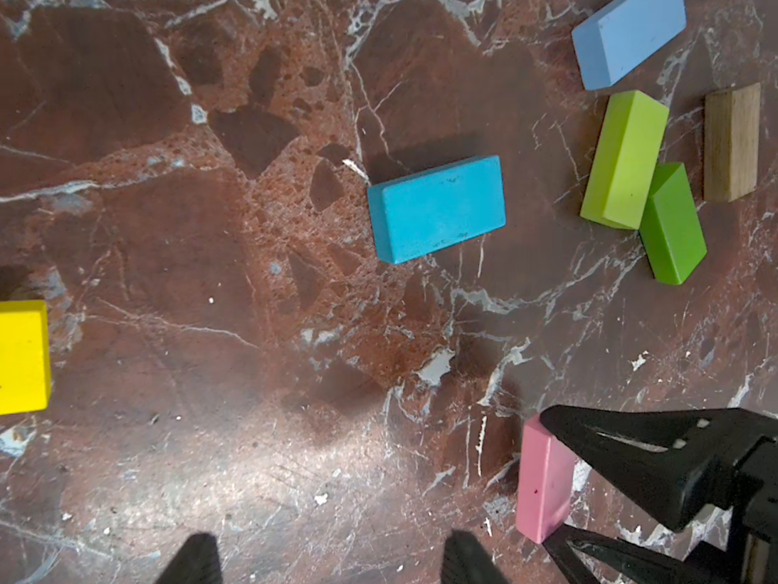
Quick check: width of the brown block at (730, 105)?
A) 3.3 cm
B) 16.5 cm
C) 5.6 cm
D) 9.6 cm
A

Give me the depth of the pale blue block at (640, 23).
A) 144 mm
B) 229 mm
B

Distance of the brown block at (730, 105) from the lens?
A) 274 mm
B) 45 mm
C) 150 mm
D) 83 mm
A

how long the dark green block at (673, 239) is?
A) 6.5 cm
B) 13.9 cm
A

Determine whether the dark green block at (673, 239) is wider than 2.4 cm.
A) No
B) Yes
B

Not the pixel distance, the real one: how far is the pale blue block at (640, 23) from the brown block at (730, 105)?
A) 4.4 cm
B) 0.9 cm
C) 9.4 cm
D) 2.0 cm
C

